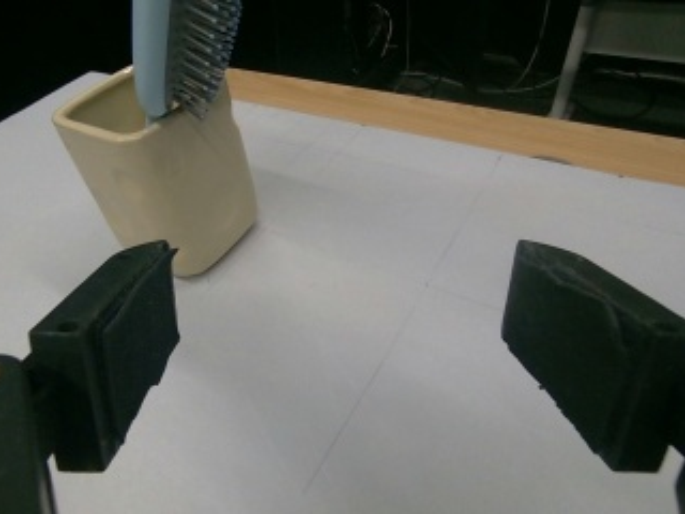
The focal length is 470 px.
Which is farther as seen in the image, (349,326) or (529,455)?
(349,326)

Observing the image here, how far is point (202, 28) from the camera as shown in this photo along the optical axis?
19.8 cm

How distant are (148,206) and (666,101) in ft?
6.327

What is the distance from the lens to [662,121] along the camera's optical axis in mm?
1598

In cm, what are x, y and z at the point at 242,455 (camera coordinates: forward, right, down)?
(21.3, -4.7, 9.2)

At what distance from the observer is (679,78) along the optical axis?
5.525 feet

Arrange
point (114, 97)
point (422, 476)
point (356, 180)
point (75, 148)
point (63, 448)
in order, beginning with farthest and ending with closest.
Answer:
1. point (356, 180)
2. point (114, 97)
3. point (75, 148)
4. point (422, 476)
5. point (63, 448)

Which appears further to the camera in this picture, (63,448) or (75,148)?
(75,148)

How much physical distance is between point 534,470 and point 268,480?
11.4 cm

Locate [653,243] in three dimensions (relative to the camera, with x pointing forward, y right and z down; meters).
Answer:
(0.290, 0.183, -0.008)

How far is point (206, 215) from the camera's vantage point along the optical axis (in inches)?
10.65

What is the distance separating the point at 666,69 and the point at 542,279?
2041mm

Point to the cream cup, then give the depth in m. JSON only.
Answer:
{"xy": [172, 187], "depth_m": 0.244}

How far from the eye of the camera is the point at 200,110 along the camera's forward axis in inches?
8.82

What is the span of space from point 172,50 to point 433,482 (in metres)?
0.221

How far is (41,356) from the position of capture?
0.062 meters

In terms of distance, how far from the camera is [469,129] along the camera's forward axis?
43.3cm

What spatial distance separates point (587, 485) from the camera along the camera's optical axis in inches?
7.78
